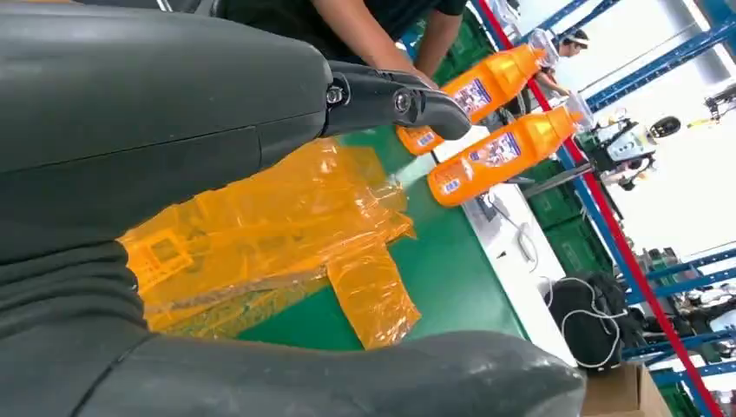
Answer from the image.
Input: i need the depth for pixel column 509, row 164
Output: 67.1 centimetres
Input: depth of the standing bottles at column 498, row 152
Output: 67.3 centimetres
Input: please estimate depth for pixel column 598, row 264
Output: 226.2 centimetres
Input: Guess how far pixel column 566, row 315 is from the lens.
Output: 92.6 centimetres
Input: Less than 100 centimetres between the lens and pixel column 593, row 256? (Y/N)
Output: N
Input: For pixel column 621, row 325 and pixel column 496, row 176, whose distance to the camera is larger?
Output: Pixel column 621, row 325
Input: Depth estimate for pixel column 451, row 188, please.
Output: 72.6 centimetres
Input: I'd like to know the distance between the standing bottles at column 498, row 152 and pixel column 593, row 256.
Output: 196.3 centimetres
